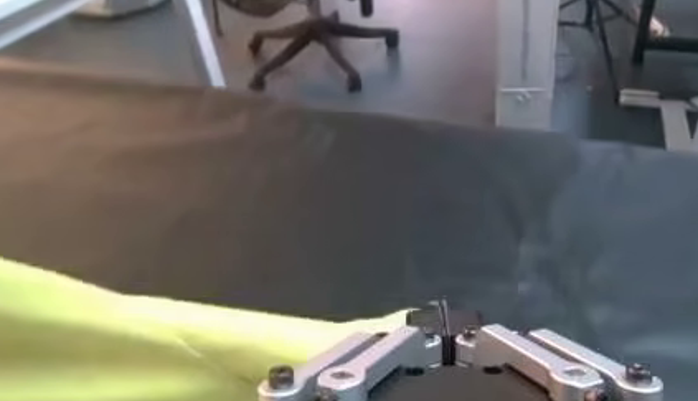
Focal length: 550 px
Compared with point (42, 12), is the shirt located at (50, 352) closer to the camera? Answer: Yes
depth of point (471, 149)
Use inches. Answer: 16.8
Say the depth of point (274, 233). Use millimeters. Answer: 389
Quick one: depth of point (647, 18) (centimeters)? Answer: 183.1
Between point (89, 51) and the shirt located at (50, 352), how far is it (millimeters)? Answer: 2579
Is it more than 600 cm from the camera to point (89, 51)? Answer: No
